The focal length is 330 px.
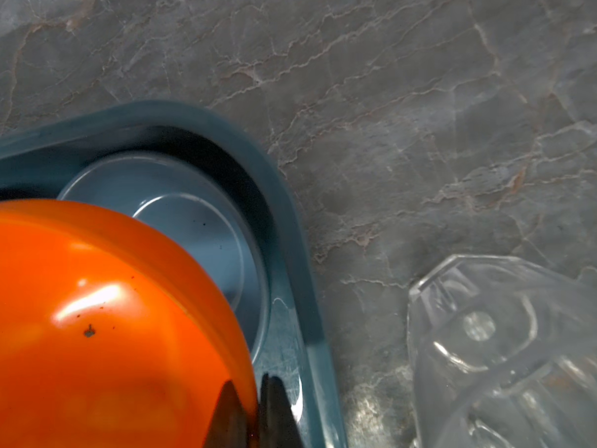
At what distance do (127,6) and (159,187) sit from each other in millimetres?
97

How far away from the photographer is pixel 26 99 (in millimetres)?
182

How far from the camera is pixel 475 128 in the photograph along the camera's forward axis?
6.29 inches

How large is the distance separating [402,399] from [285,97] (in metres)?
0.159

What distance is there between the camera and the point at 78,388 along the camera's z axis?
113 millimetres

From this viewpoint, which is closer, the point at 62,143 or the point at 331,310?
the point at 62,143

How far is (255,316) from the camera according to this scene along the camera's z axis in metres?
0.182

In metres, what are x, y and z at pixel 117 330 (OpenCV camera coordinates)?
(-0.066, 0.036, 0.113)

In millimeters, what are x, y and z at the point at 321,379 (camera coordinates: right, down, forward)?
(6, 46, 111)

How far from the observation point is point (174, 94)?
0.171m

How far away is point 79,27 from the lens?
0.558ft

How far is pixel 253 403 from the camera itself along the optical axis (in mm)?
80

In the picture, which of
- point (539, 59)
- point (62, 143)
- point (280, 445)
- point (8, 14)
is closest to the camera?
point (280, 445)

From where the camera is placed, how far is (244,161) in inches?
3.94

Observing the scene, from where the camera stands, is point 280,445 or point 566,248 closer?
point 280,445

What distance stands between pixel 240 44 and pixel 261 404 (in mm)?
151

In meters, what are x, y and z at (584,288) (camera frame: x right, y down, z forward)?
(0.123, 0.025, 0.168)

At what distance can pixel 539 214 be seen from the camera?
0.538 ft

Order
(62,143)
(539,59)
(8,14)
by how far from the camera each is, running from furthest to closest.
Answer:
(8,14), (539,59), (62,143)

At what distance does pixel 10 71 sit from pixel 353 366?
0.265 metres

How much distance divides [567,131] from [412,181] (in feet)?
0.204

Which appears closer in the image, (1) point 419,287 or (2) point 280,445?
(2) point 280,445

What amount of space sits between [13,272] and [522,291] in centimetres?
20.6
